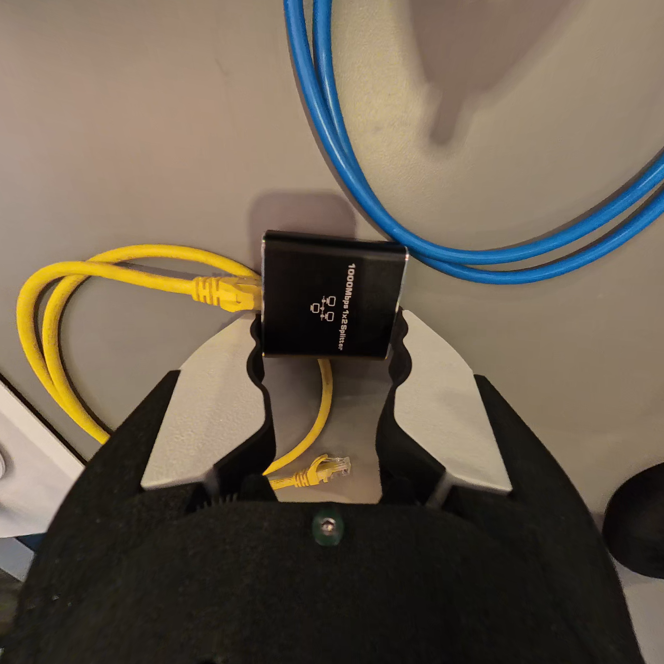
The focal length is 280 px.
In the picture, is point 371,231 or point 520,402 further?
point 520,402

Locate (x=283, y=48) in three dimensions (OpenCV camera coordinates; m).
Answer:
(-0.017, -0.100, 0.098)

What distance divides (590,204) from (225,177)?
0.154 meters

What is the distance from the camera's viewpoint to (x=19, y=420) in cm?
18.2

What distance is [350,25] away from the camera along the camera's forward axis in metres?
0.095

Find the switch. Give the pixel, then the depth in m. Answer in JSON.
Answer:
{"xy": [332, 296], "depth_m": 0.112}

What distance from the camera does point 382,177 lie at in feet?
0.380

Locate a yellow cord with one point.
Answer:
[108,273]

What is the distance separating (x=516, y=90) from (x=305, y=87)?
76 mm

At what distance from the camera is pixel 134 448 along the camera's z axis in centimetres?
6.6

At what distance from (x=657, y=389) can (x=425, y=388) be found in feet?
0.569

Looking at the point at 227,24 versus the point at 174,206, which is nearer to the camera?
the point at 227,24

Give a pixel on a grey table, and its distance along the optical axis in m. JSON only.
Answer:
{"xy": [144, 144], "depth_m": 0.113}

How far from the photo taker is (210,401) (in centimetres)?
7.8

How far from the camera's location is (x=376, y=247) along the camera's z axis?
0.107 meters

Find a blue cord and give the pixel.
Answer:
[359,180]

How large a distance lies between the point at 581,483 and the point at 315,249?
0.247 meters

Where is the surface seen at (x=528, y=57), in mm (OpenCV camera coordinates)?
(69, -96, 97)

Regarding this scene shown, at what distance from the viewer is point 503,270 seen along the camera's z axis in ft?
0.429

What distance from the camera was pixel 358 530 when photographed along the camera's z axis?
0.161 feet

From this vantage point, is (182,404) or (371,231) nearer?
(182,404)
